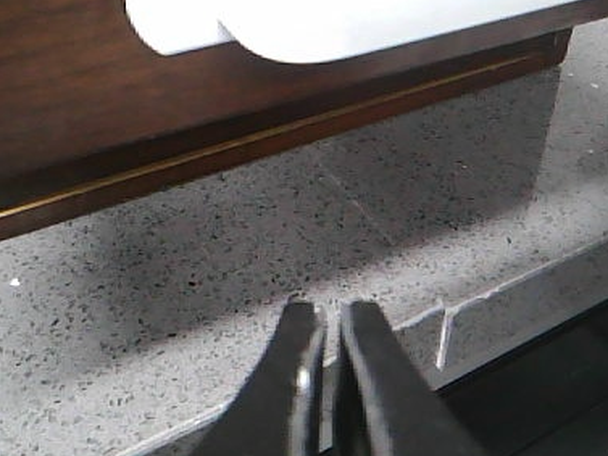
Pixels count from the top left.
Q1. what's the real distance the spot at (370, 152) to the spot at (320, 36)
[1] 23.1 centimetres
[2] 15.1 centimetres
A1. 1

Q2. Which object lies further away from the lens, the spot at (320, 36) or the spot at (100, 418)?
[1] the spot at (320, 36)
[2] the spot at (100, 418)
A2. 2

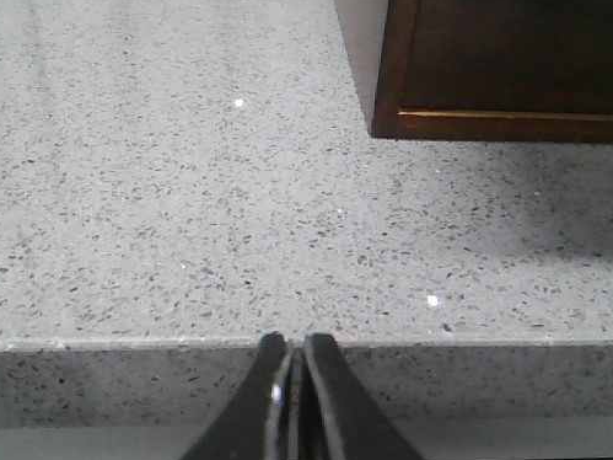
Q3. what's the real distance the spot at (489, 194) to the spot at (471, 378)
[1] 1.0 centimetres
[2] 4.4 centimetres
[3] 9.0 centimetres
[4] 2.1 centimetres
A3. 3

Q4. Which object lies further away from the lens, the spot at (489, 194) or the spot at (333, 41)?
[1] the spot at (489, 194)
[2] the spot at (333, 41)
A4. 2

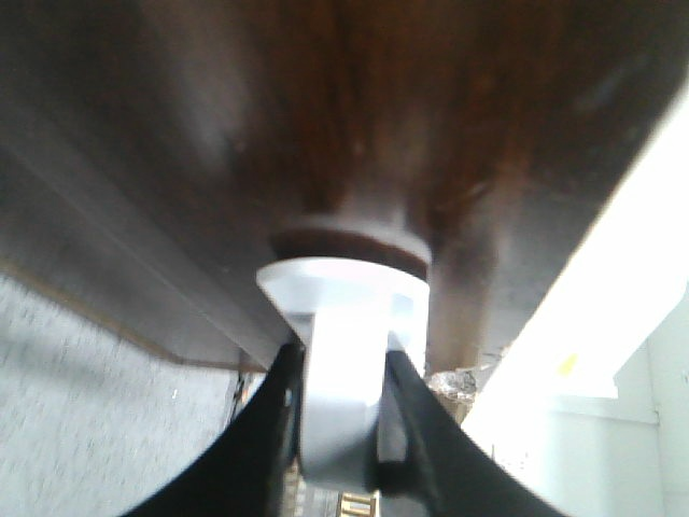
Q5. what's the real distance the spot at (469, 189) to the spot at (83, 429)
[1] 44.4 centimetres
[2] 30.0 centimetres
A5. 2

Q6. Which object lies further away from the lens, the spot at (83, 429) or the spot at (374, 461)?
[1] the spot at (83, 429)
[2] the spot at (374, 461)
A6. 1

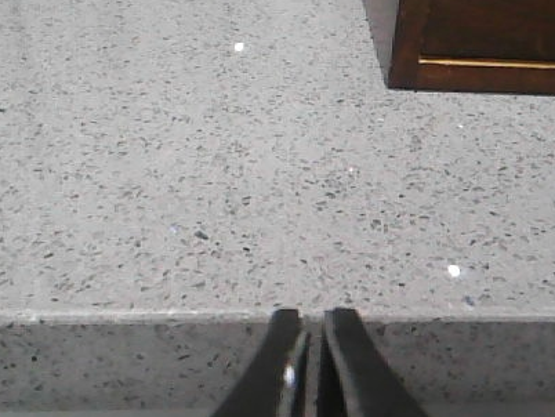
Q7. what's the real distance the spot at (443, 195) to the spot at (82, 61)
[1] 32.8 centimetres
[2] 17.1 centimetres
[3] 63.1 centimetres
[4] 121.3 centimetres
A7. 2

Q8. Which object lies further away from the lens, the spot at (320, 200) or the spot at (82, 61)?
[1] the spot at (320, 200)
[2] the spot at (82, 61)
A8. 2

